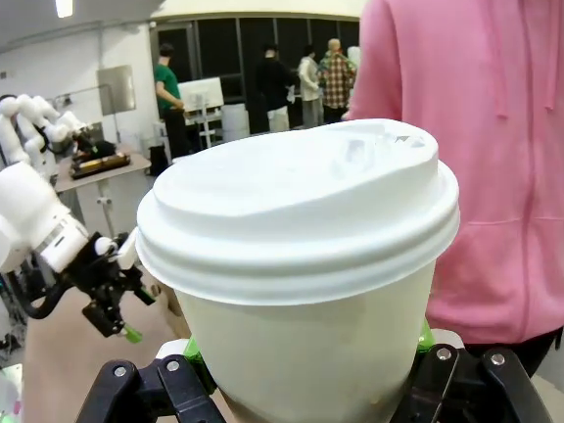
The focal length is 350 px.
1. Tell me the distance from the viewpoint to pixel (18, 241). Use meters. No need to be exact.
0.4 m
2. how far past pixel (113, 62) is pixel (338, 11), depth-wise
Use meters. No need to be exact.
1.3 m
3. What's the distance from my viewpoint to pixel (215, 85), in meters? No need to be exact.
5.0 m
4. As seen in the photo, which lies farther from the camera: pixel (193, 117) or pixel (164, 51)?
Pixel (193, 117)
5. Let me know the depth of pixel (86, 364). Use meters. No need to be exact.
0.6 m
